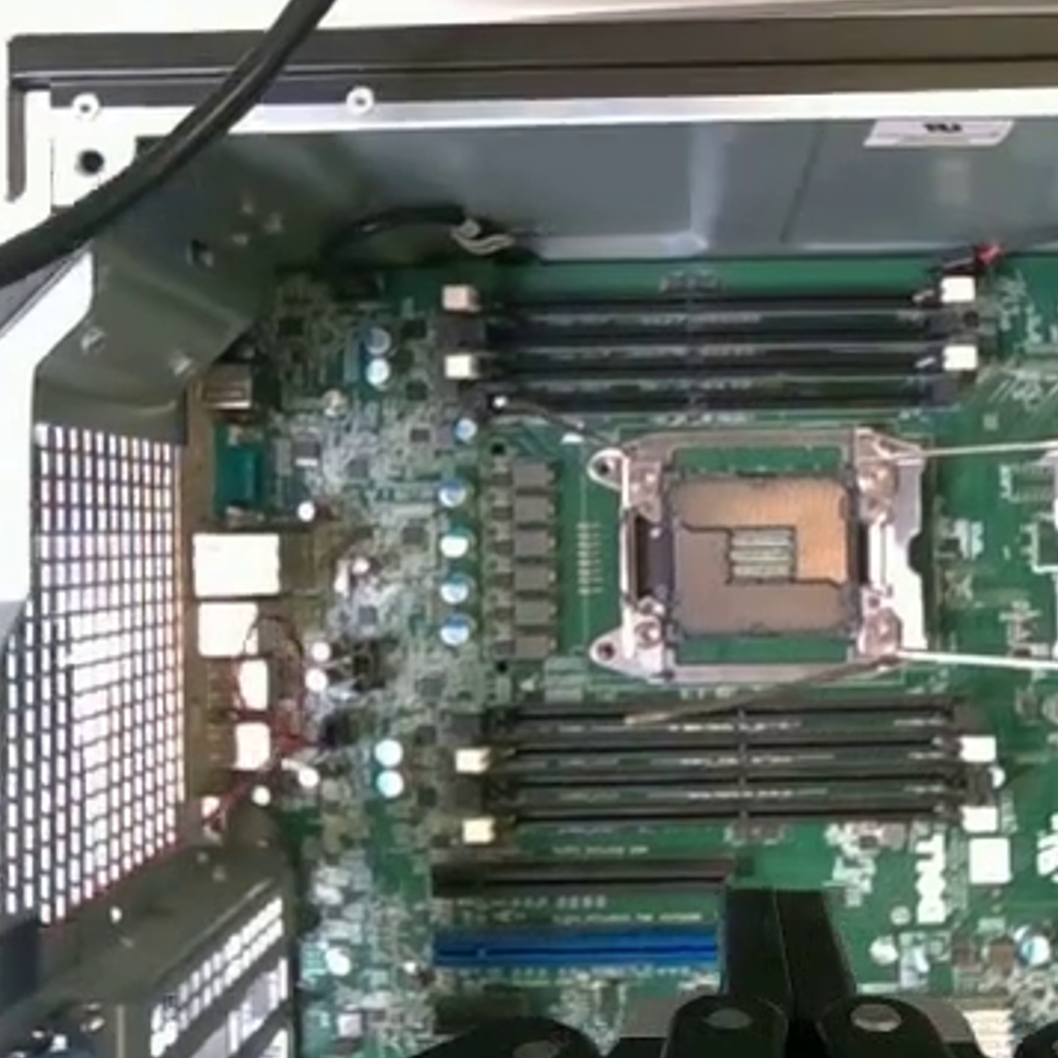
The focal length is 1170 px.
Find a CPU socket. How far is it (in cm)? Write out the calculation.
Pixel: (766, 570)
Edges: (620, 560), (907, 553)
Apparent size = sqrt((907 - 620)^2 + (560 - 553)^2) = 287 px
Actual size ≈ 8.6 cm
Depth = focal length * actual size / apparent size = 1170 * 8.6 / 287 = 35.1 cm
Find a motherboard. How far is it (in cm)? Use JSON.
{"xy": [706, 576], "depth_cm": 35.5}
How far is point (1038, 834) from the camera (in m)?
0.353
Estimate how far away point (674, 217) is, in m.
0.315
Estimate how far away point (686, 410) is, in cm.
35.8
